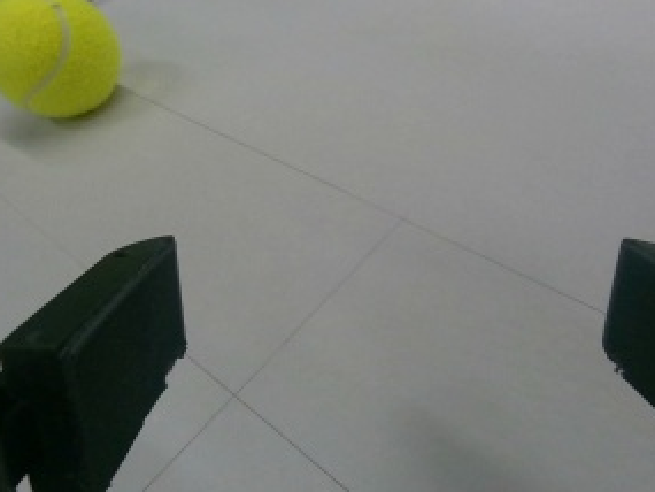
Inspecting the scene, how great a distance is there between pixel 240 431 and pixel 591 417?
103 mm

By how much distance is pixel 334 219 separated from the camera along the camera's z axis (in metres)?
0.207

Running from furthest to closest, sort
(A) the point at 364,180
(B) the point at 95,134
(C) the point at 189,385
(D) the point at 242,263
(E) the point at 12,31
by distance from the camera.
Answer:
(B) the point at 95,134 → (E) the point at 12,31 → (A) the point at 364,180 → (D) the point at 242,263 → (C) the point at 189,385

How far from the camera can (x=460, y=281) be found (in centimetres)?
17.9

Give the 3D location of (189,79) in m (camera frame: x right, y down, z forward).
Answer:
(-0.082, -0.099, 0.298)

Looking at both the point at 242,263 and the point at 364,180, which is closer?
the point at 242,263

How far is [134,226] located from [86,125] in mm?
97

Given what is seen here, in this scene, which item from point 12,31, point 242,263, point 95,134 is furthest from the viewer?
point 95,134

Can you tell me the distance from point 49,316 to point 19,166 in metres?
0.234

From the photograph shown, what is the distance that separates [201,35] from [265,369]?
0.847ft

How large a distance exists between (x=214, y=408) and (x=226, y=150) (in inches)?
5.21

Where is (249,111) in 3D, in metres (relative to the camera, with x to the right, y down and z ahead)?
(-0.042, -0.072, 0.268)

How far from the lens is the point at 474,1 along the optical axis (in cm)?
32.2

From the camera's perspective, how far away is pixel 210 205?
8.77 inches

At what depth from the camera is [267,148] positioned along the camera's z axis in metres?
0.245

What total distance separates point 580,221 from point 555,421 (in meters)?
0.083

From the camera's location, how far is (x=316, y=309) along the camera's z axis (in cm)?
17.9

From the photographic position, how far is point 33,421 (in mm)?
63

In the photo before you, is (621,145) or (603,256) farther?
(621,145)

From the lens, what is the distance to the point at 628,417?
0.459ft

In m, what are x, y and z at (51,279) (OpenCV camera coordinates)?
(-0.111, 0.013, 0.206)

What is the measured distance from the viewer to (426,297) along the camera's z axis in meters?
0.176

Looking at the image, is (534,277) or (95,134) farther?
(95,134)
